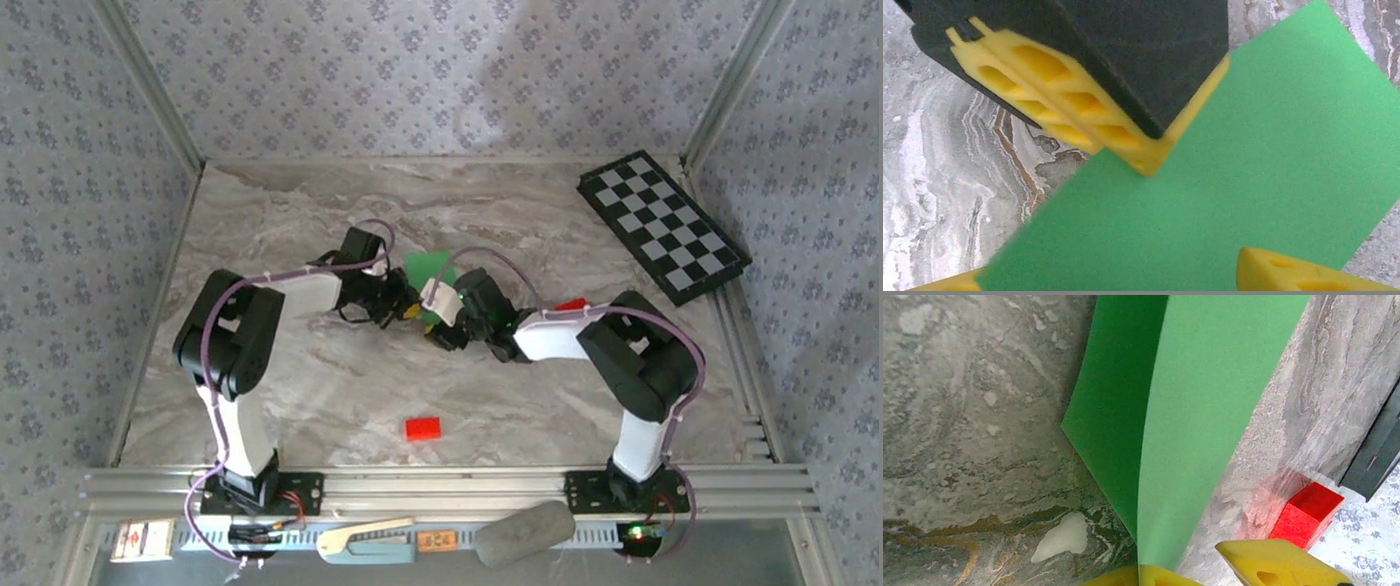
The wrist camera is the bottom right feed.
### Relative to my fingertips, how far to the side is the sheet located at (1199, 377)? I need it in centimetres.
Right: 1.2 centimetres

